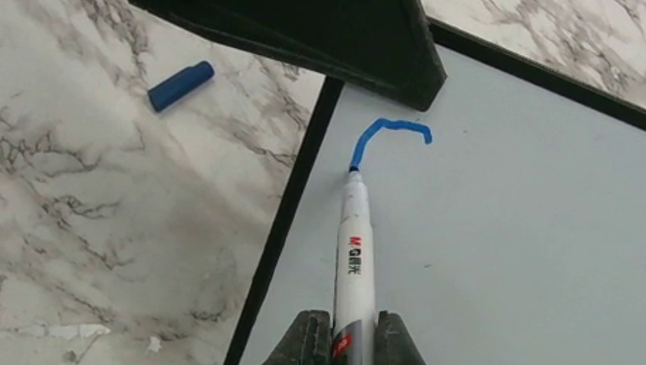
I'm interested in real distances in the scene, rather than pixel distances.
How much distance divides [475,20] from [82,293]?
324 millimetres

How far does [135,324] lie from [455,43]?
21.2cm

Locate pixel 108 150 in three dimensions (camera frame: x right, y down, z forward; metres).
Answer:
(-0.113, -0.016, 0.341)

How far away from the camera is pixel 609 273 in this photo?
209mm

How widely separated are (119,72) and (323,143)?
207 millimetres

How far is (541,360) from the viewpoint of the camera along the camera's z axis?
0.23 meters

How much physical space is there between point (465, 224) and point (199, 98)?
8.31 inches

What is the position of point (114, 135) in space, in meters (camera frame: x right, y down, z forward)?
(-0.111, -0.024, 0.345)

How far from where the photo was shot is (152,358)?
30.1 centimetres

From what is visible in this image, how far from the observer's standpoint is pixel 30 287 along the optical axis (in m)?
0.30

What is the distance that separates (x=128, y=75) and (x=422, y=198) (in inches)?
8.82

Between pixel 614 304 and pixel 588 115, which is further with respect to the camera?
pixel 614 304

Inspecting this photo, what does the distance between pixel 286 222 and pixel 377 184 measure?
0.110 ft

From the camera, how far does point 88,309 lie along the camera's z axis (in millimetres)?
304

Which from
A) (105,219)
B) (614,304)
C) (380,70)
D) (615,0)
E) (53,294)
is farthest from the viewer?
(615,0)

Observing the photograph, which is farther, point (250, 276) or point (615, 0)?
point (615, 0)

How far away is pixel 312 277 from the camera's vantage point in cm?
22.0

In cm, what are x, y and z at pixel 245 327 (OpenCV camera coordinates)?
(-2.9, 5.5, 23.2)

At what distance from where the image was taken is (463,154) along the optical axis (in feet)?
0.64

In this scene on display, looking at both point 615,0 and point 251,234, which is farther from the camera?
point 615,0

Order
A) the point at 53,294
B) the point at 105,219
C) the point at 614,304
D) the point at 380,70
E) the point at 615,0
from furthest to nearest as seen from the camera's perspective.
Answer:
the point at 615,0 → the point at 105,219 → the point at 53,294 → the point at 614,304 → the point at 380,70

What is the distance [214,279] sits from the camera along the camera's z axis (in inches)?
12.81

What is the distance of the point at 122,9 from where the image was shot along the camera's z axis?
380 mm
